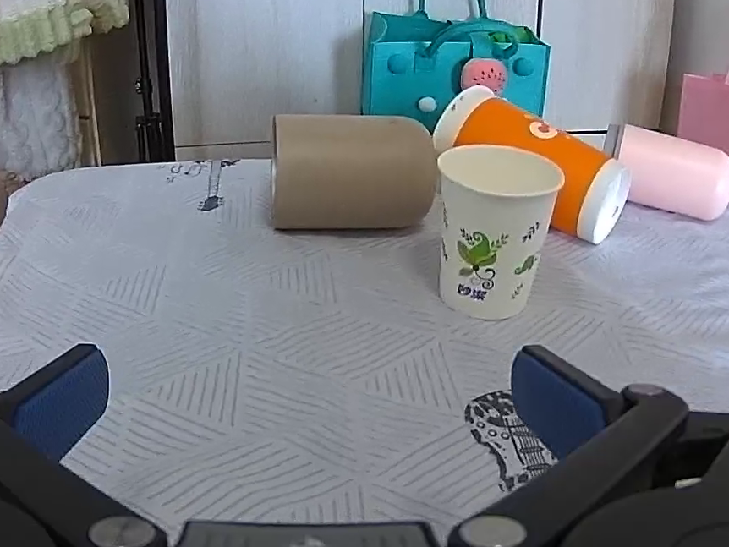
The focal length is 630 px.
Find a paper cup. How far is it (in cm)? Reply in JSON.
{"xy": [499, 194], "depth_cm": 29.2}
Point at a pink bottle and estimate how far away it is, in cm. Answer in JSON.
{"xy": [677, 175], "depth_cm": 44.0}
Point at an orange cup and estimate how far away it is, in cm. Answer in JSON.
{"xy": [593, 198], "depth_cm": 38.9}
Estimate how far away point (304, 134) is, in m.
0.394
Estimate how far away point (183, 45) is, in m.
1.076
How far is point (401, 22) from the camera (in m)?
1.028
